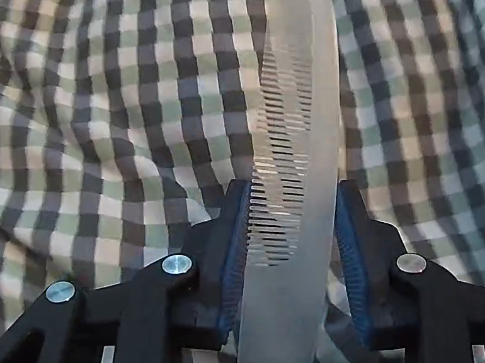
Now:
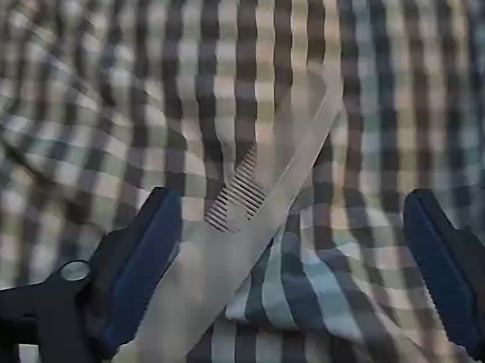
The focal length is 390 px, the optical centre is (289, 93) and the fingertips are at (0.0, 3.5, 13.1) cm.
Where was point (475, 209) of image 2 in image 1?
out of view
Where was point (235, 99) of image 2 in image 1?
[227, 135]
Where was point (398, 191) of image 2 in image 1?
[410, 202]
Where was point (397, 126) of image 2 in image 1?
[399, 136]
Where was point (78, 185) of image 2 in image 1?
[74, 255]
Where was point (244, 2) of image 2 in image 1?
[218, 28]
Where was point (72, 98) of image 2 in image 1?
[52, 160]
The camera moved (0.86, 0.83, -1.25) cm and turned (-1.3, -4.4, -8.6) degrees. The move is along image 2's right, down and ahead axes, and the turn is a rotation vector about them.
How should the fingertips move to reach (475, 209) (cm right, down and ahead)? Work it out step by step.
Same point in image 1: out of view, so can't triangulate
Depth ≈ 15.8 cm
Right of the camera ≈ 8.5 cm
Down from the camera ≈ 5.3 cm
Offset = (right, down, depth) - fingertips = (8.5, 5.3, 15.8) - (0.0, 3.5, 13.1) = (8.5, 1.8, 2.7) cm
Between the fingers? no
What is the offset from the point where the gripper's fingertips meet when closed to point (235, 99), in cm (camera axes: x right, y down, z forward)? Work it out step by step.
Same point in image 1: (227, 135)
Lens distortion: small
Without the rotation = (227, 135) rotated by (1.3, 4.4, 8.6) degrees = (253, 118)
Shift in y = 118 - 99 = 19 px
Pixels from centre = 118 - 93 = 25 px
Depth = (focal length * move down - pixels from centre * move ahead) / shift = (390 * 0.83 - 25 * (-1.25)) / 19 = (323.7 - (-31.25)) / 19 = 354.95 / 19 = 18.7 cm
Right of the camera = (x - centre x) * depth / focal length = (235 - 289) * 18.7 / 390 = -2.6 cm
Down from the camera = (y - centre y) * depth / focal length = (99 - 93) * 18.7 / 390 = 0.3 cm
Offset = (right, down, depth) - fingertips = (-2.6, 0.3, 18.7) - (0.0, 3.5, 13.1) = (-2.6, -3.2, 5.6) cm
Between the fingers? no
